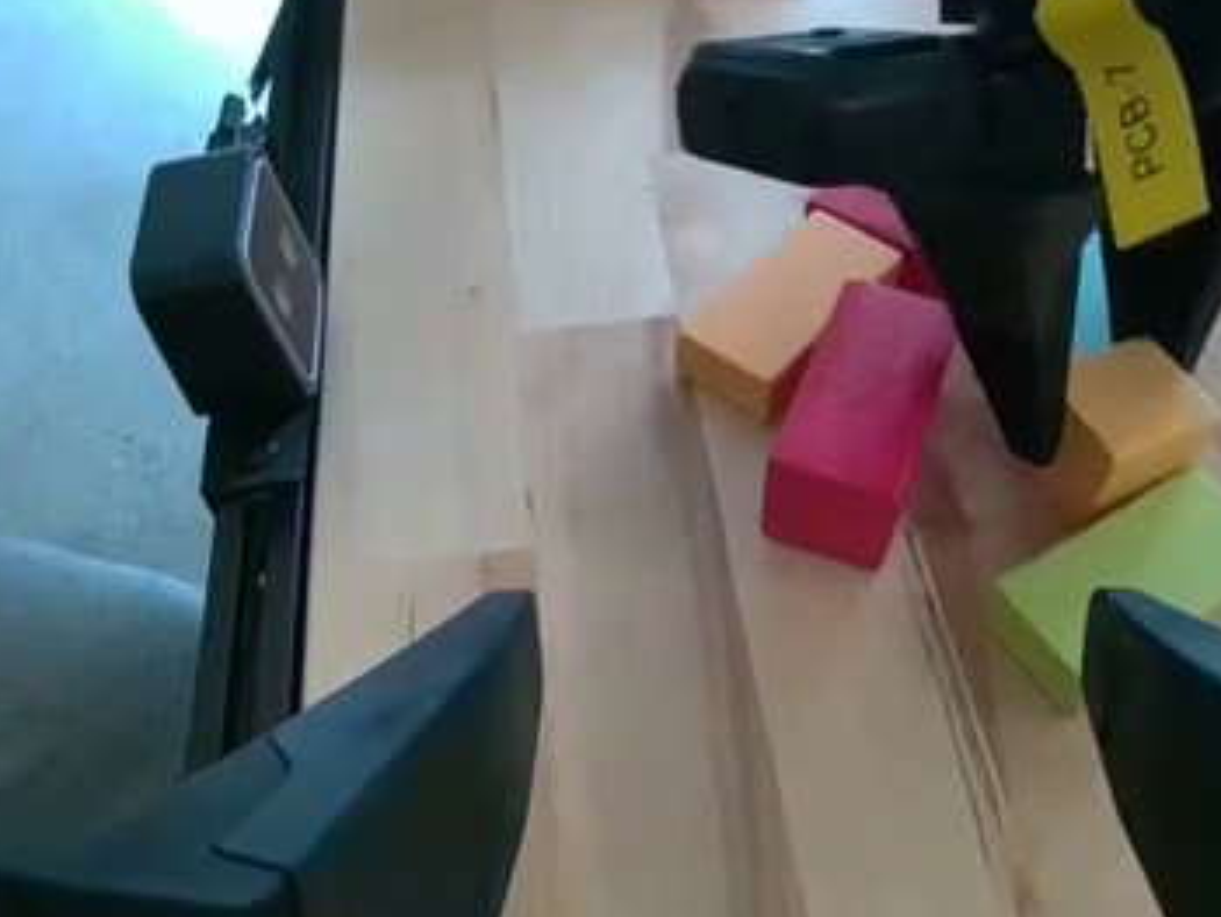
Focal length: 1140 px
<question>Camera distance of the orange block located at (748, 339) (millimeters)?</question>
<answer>281 mm.</answer>
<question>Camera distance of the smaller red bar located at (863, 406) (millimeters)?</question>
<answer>252 mm.</answer>
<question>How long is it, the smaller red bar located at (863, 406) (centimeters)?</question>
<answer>6.6 cm.</answer>
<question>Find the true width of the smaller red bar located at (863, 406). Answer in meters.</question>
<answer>0.029 m.</answer>
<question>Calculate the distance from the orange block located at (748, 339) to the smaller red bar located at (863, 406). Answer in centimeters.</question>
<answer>4.2 cm.</answer>
